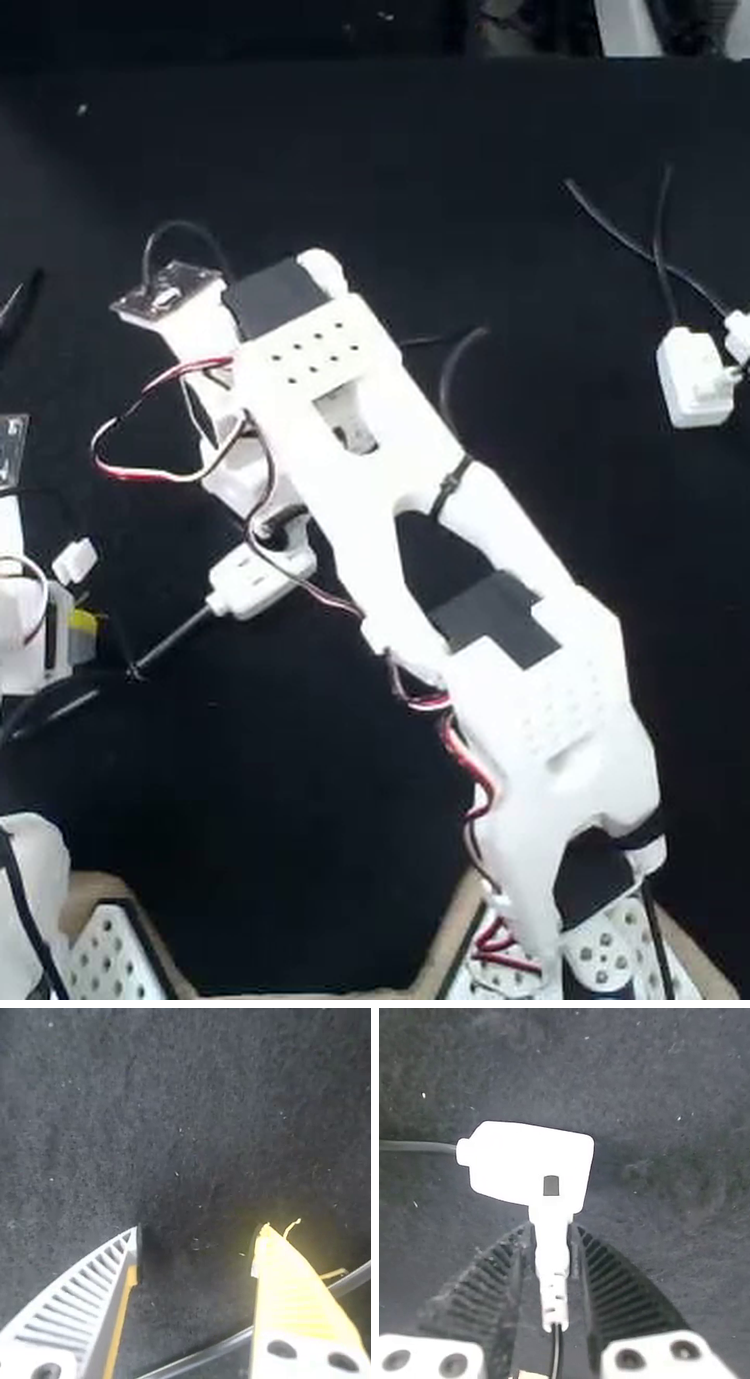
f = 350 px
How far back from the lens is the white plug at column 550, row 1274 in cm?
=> 12 centimetres, roughly.
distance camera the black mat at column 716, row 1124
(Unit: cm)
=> 14 centimetres.
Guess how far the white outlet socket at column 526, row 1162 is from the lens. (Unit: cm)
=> 13 centimetres.
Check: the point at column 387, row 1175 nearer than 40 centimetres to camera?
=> yes
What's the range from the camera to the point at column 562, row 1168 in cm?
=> Depth: 13 centimetres.
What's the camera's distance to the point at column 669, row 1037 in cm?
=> Depth: 12 centimetres.
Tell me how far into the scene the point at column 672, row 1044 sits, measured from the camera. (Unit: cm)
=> Maybe 12 centimetres.
